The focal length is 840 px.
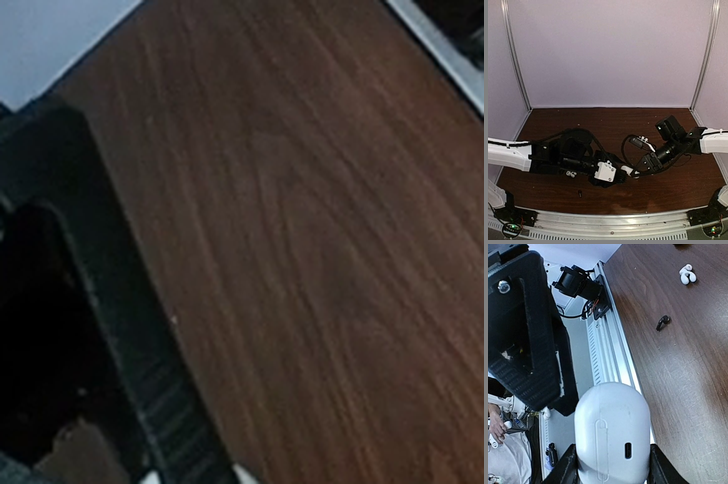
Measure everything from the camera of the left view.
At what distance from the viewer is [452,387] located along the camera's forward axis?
0.299 m

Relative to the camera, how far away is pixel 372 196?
365 millimetres

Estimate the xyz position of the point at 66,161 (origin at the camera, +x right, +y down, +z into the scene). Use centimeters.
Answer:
(-2.6, -1.2, 12.5)

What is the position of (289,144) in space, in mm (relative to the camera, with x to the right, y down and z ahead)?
(23, -48, 412)

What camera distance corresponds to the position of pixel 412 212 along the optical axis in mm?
348

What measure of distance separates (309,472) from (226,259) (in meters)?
0.122

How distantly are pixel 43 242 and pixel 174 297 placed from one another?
28.5 cm

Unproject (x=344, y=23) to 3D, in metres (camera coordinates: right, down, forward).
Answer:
(0.054, -0.114, 0.430)

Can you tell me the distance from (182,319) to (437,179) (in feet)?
0.454

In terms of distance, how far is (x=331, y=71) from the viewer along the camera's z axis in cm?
41.8

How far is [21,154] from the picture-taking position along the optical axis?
12.4cm

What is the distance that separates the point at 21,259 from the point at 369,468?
211 mm

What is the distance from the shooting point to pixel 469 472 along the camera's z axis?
278mm

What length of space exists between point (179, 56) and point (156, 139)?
6.2 cm

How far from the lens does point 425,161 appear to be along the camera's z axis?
0.356 m

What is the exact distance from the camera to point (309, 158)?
40.0 centimetres

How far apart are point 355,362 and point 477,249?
0.066 m

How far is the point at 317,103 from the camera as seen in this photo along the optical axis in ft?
1.356
